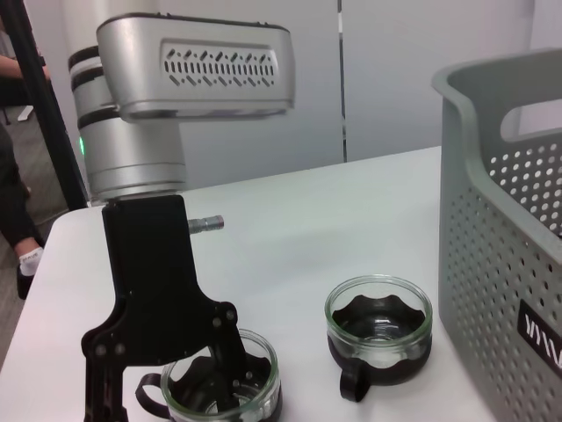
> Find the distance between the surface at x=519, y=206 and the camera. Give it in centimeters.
26.2 centimeters.
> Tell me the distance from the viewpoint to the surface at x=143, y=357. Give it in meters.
0.277 meters.
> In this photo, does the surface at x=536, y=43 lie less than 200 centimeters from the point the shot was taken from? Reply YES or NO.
YES.
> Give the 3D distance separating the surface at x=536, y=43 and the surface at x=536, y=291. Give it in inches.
22.4 inches.
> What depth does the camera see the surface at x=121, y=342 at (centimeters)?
27.2 centimeters.
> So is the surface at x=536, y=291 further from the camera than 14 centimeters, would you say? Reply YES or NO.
YES.
